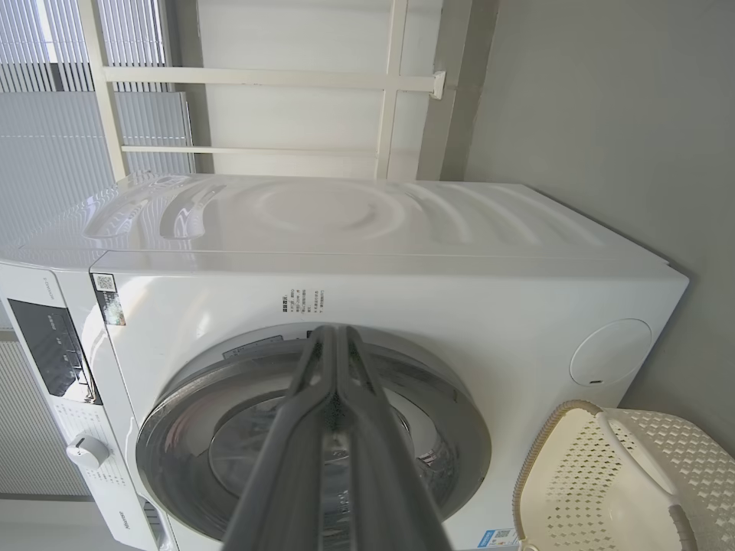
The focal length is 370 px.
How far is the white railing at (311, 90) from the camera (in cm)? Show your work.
Actual size ≈ 88.1 cm
Endpoints: (95, 90), (442, 90)
Size in the image = 442 - 95 = 347 px
Distance = focal length · actual size / size in the image = 370 · 88.1 / 347 = 93.9 cm
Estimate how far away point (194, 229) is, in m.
0.46
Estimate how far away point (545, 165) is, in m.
0.66
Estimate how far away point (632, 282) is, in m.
0.38
